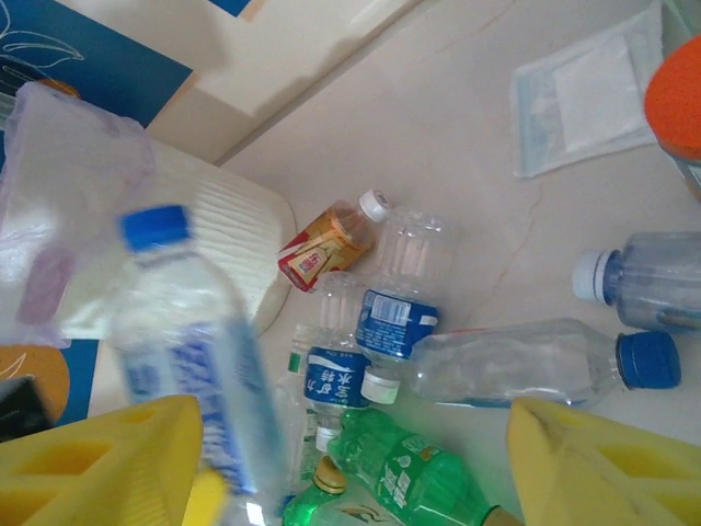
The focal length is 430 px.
If an object at the centre and the pinkish-lilac bag at (79, 163) were listed from right to left, would the pinkish-lilac bag at (79, 163) be listed before or after the centre object?
after
To drag the pinkish-lilac bag at (79, 163) away from the centre of the photo, which way should it be pulled, left or right?
left
